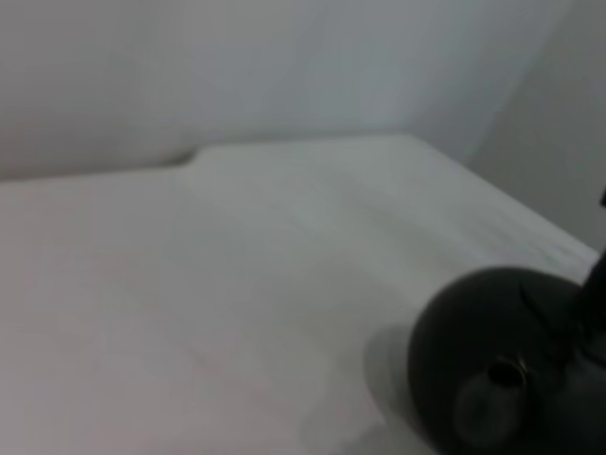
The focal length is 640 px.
**How far away does the pale wall located at (x=273, y=52) sit from the point where this was shot, in cm? Answer in JSON.**
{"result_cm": 50.2}

**Quick one: the spot at pixel (x=147, y=294) or the spot at pixel (x=231, y=270), which is farther out from the camera? Answer in JSON.**
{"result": "spot at pixel (x=231, y=270)"}

**Checking: how far is the pale wall located at (x=273, y=52) from the spot at pixel (x=231, y=270), in cm? Answer in JSON.**
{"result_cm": 20.5}

**depth from camera for the spot at pixel (x=57, y=102)
[cm] Answer in JSON.**
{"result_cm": 37.7}

**Please compare the spot at pixel (x=202, y=292) and the spot at pixel (x=581, y=22) and say which is nearer to the camera. Answer in JSON.**
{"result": "spot at pixel (x=202, y=292)"}

**Please report the distance between the lens and the spot at pixel (x=80, y=25). [cm] Answer in JSON.**
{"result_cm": 35.4}

